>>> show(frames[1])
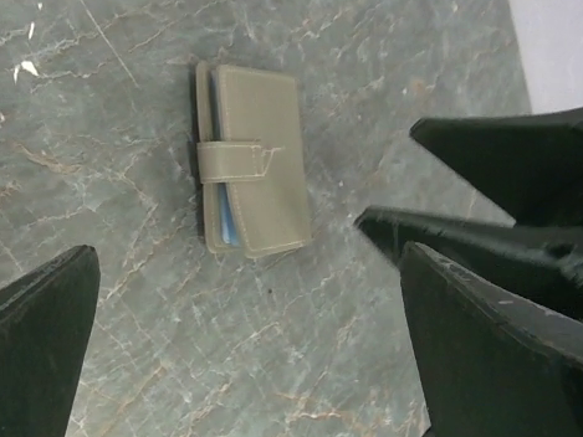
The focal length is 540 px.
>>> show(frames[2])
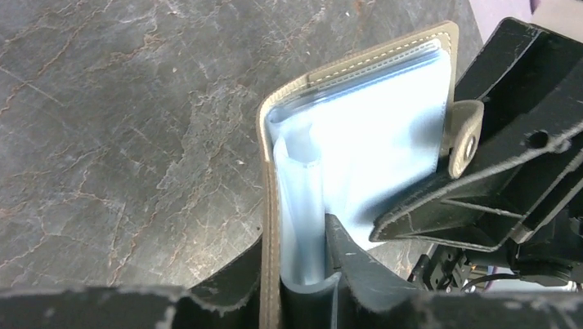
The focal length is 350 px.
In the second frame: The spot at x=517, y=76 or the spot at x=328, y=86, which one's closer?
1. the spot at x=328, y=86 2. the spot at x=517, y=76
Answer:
1
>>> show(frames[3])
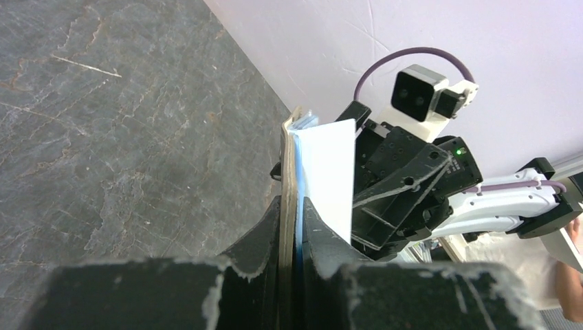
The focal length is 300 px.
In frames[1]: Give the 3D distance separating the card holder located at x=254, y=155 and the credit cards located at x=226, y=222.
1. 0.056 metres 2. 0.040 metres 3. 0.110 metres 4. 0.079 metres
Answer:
2
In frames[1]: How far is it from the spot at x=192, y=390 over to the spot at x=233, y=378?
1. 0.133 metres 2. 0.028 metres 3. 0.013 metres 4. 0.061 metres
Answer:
2
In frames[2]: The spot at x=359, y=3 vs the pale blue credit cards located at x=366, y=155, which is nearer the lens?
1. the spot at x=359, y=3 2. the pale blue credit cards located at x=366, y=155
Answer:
2
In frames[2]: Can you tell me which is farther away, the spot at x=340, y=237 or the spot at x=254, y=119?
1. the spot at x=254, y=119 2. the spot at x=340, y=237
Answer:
1
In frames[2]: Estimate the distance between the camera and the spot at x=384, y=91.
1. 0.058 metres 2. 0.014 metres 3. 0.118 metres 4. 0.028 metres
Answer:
3
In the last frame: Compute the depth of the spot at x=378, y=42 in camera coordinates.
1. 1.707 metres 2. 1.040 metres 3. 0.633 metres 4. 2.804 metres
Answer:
3
